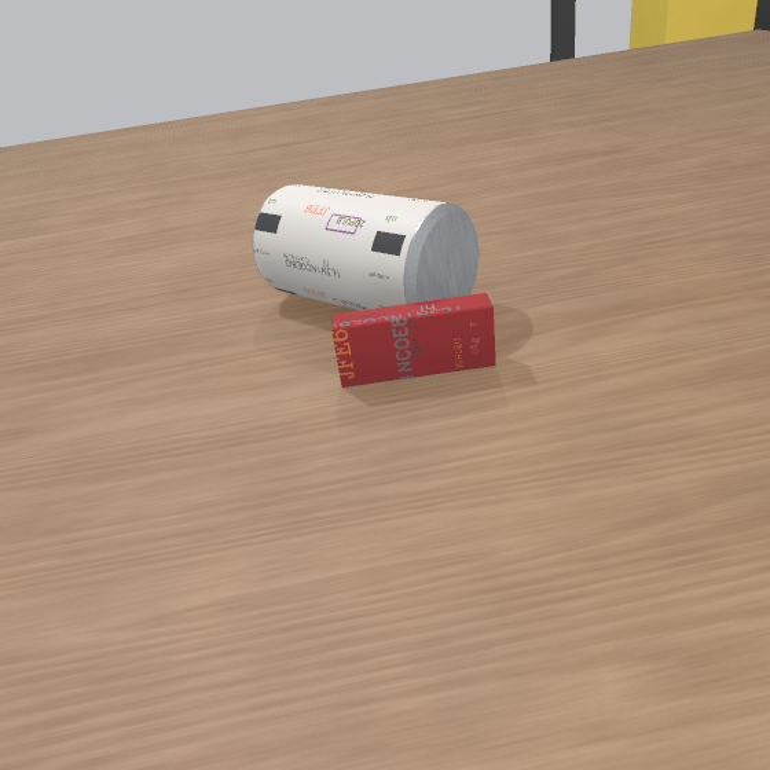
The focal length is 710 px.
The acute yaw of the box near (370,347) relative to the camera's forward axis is 90 deg.
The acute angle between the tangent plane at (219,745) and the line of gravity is 90 deg.
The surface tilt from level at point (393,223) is 31 deg.
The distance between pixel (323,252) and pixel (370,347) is 7.6 cm.
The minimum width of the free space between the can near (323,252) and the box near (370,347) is 1.4 cm.
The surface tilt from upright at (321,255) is 18 deg.
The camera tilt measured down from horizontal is 31 deg.
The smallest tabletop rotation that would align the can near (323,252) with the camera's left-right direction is 39 deg.
